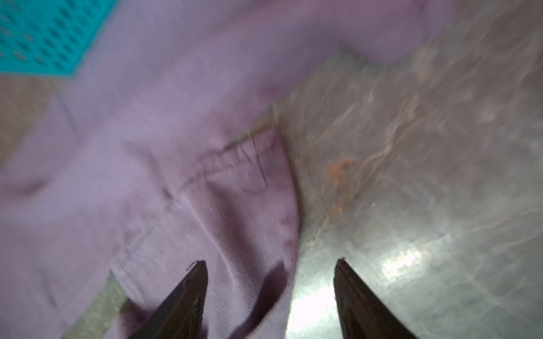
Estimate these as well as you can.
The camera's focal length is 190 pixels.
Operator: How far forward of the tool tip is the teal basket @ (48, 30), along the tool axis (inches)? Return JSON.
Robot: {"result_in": 5.4}
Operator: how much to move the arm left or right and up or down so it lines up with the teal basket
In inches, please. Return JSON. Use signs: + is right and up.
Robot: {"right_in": -7.8, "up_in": 4.5}
